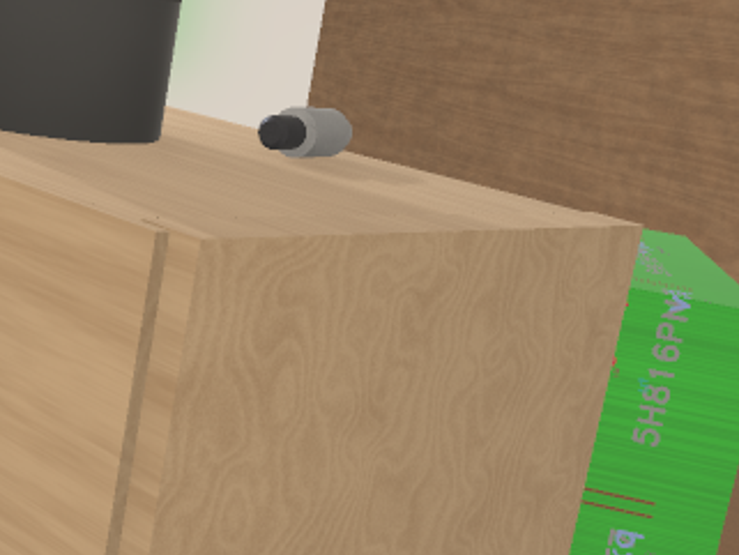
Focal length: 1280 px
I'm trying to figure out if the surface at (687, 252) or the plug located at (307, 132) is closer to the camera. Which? The plug located at (307, 132).
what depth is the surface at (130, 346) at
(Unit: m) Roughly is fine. 0.24 meters.
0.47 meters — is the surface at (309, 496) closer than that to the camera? Yes.
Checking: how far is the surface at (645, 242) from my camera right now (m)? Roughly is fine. 0.54 meters.
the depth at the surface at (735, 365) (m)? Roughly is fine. 0.43 meters.
